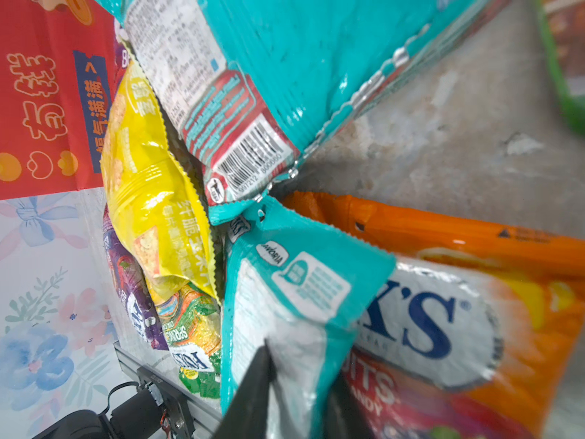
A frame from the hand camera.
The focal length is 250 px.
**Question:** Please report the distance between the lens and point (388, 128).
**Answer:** 10.1 centimeters.

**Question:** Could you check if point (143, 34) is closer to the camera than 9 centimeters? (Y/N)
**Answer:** N.

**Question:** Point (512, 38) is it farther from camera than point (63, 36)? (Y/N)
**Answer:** N.

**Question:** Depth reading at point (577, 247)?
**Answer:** 6.0 centimeters.

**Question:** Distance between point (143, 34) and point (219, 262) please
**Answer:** 10.6 centimeters.

